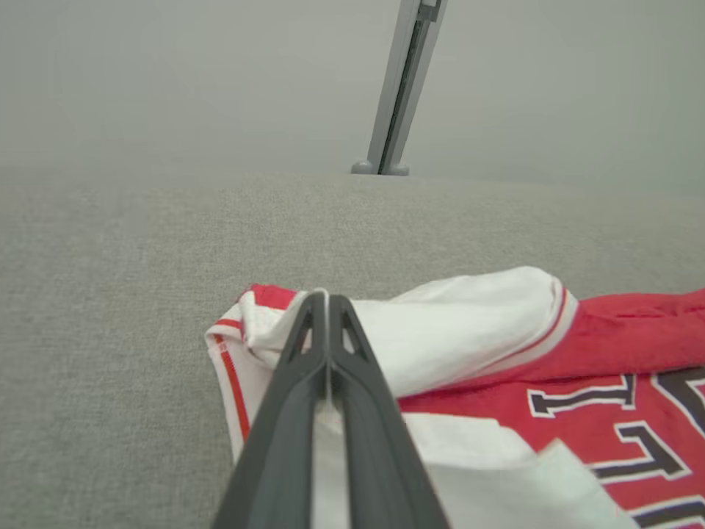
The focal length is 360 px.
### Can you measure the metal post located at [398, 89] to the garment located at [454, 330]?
The distance separating the metal post located at [398, 89] and the garment located at [454, 330] is roughly 58.5 cm.

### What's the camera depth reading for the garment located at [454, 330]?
The estimated depth of the garment located at [454, 330] from the camera is 14.4 cm.

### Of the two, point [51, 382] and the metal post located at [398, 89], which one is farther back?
Comparing the metal post located at [398, 89] and point [51, 382], the more distant object is the metal post located at [398, 89].

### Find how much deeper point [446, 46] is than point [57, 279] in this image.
From the camera, point [446, 46] is more distant than point [57, 279] by 41.0 cm.

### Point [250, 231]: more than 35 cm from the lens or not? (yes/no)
no

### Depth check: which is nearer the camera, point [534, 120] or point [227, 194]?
In this photo, of point [534, 120] and point [227, 194], the one closer to the camera is point [227, 194].

